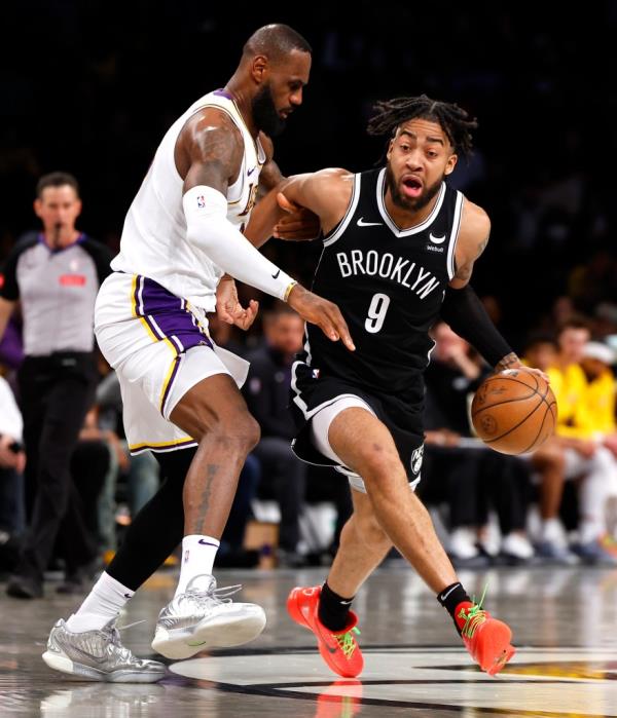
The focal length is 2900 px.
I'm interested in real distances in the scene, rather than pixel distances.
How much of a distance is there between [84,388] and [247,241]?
692 centimetres

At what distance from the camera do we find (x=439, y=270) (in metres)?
9.80

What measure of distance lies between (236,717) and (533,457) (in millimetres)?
15699

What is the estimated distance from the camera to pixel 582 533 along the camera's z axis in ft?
76.5

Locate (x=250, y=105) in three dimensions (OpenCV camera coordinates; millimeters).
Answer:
(-186, -815, 9297)

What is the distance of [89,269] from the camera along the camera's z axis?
15.6 metres

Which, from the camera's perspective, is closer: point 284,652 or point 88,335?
point 284,652

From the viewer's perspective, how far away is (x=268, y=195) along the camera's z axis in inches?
401

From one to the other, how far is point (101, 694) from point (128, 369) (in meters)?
1.10

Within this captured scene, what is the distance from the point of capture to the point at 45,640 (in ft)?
36.5

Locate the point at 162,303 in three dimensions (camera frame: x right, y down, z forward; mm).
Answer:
(-453, -173, 9023)

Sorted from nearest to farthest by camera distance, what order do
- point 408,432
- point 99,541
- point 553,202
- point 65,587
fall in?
point 408,432 < point 65,587 < point 99,541 < point 553,202

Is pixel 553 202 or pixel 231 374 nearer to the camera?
pixel 231 374

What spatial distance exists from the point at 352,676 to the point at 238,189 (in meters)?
1.67

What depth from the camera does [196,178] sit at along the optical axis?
8594mm

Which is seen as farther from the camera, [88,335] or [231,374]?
[88,335]

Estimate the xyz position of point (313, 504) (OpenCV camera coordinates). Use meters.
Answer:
(0.03, 1.07, 21.14)

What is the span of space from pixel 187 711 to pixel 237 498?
11470 millimetres

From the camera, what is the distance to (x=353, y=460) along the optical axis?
9039 millimetres

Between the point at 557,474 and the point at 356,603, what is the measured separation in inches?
322

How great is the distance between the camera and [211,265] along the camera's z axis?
367 inches

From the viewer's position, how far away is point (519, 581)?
18.9m

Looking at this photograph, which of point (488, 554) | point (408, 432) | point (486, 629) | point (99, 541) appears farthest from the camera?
point (488, 554)
